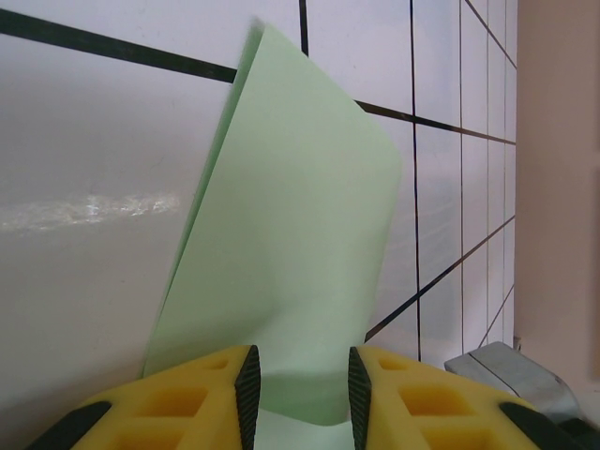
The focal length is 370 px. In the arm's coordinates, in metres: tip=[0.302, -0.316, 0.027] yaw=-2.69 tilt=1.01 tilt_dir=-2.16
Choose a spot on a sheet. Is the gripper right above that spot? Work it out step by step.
Sheet: at (290, 234)
Spot straight below the gripper: (247, 346)
Gap right in the picture ~ 0.018 m
Gap up in the picture ~ 0.031 m
Picture right, in the arm's axes = (cos(yaw), sin(yaw)) = (cos(-2.69), sin(-2.69)) = (-0.900, -0.436)
Picture up, in the arm's axes = (-sin(yaw), cos(yaw)) = (0.436, -0.900)
Move = gap right * picture right + gap up * picture up = 0.018 * (-0.900, -0.436) + 0.031 * (0.436, -0.900) = (-0.003, -0.036) m
Target = tip + move = (0.302, -0.316) + (-0.003, -0.036) = (0.299, -0.352) m
Distance to move = sqrt((-0.003)**2 + (-0.036)**2) = 0.036 m
Lined up (within 0.02 m)? 0.036 >= 0.02, so no
